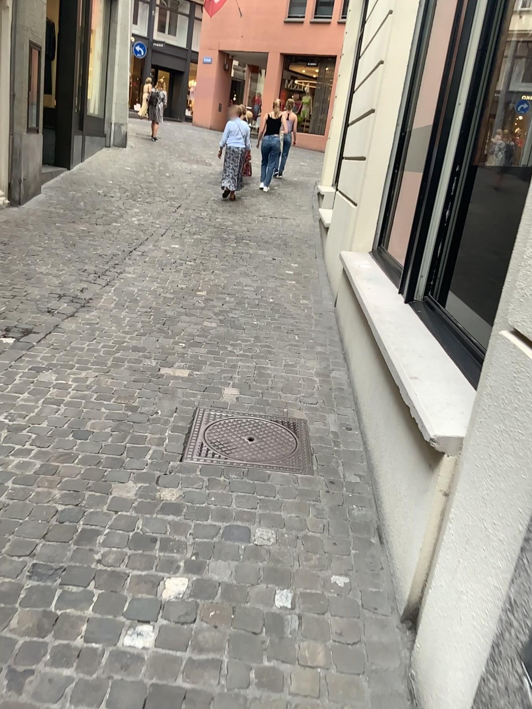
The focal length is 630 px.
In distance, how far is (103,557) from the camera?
2088 millimetres

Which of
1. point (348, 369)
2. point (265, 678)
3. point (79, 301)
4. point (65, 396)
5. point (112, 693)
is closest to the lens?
point (112, 693)

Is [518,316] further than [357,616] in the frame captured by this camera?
No

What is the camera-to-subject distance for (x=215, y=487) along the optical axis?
2605mm

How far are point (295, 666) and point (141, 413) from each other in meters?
1.67

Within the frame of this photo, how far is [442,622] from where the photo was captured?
63.0 inches

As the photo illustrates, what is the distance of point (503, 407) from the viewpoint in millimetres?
1410

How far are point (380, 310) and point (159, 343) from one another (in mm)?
1628

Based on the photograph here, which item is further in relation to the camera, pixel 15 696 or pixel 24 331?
pixel 24 331

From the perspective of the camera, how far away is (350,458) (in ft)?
9.75

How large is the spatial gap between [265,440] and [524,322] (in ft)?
5.85

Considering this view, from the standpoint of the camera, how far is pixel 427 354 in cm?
245

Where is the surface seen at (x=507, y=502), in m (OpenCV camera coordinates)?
(0.51, 0.31, 1.32)

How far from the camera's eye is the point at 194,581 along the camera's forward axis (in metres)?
2.03

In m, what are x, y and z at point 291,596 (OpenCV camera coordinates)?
(0.08, 0.78, 2.02)

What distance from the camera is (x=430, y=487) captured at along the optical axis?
201 centimetres

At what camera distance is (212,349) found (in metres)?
4.19

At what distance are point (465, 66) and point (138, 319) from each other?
268 cm

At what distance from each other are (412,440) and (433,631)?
75cm

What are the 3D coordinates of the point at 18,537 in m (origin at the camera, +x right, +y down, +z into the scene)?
(-0.84, 0.62, 2.14)

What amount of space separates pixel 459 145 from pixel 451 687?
2597 mm

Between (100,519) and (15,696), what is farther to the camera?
(100,519)

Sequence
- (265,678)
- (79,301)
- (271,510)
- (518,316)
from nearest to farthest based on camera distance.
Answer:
(518,316), (265,678), (271,510), (79,301)
